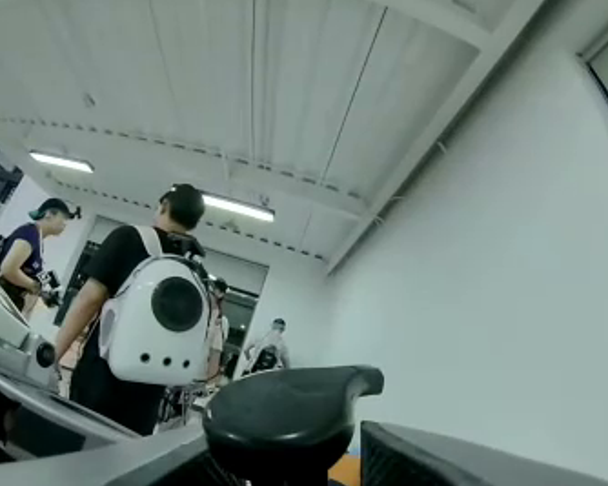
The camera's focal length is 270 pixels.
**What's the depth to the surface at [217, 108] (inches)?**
88.8 in

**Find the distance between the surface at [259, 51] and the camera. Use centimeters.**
170.2 cm

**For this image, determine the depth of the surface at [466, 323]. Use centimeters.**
97.5 cm

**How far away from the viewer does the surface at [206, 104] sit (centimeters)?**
223.7 cm

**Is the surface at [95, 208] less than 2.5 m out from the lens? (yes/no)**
no

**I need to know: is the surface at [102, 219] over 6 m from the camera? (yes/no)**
no

